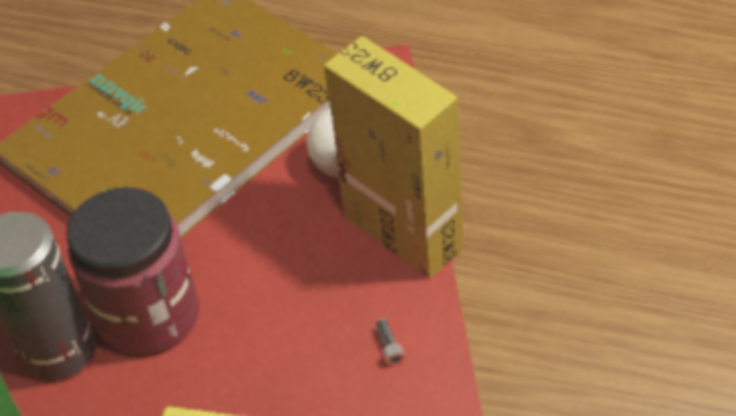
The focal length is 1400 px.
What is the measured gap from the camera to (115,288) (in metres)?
0.96

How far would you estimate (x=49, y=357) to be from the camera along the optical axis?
100.0 cm

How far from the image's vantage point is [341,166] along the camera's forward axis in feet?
3.44

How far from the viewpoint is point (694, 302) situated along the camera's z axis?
40.44 inches

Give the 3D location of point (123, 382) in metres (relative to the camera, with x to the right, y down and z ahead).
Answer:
(-0.173, 0.124, 1.022)

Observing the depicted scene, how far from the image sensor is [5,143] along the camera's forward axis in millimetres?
1151

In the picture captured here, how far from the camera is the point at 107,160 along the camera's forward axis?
3.717ft

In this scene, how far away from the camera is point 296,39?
1.20 metres

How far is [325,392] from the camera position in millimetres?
1003

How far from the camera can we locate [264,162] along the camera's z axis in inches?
44.74
